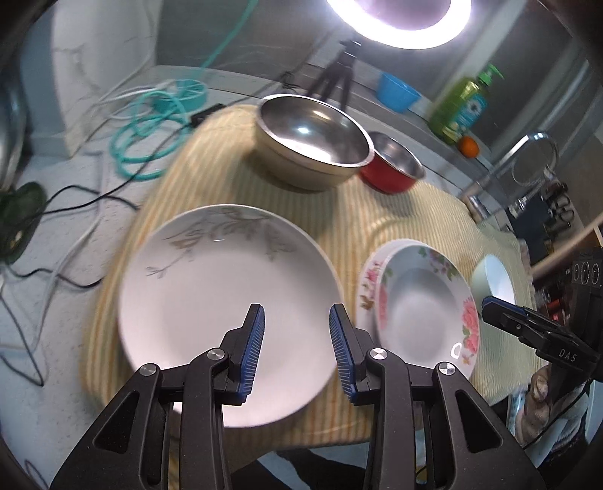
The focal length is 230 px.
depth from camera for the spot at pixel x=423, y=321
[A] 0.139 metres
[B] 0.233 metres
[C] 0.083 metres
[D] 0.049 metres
B
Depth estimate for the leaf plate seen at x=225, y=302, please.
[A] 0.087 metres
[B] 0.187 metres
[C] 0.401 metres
B
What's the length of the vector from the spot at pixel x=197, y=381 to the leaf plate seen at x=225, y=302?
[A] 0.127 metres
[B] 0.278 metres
A
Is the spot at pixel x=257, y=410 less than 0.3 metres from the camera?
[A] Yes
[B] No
A
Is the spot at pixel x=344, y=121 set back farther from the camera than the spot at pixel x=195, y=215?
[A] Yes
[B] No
A
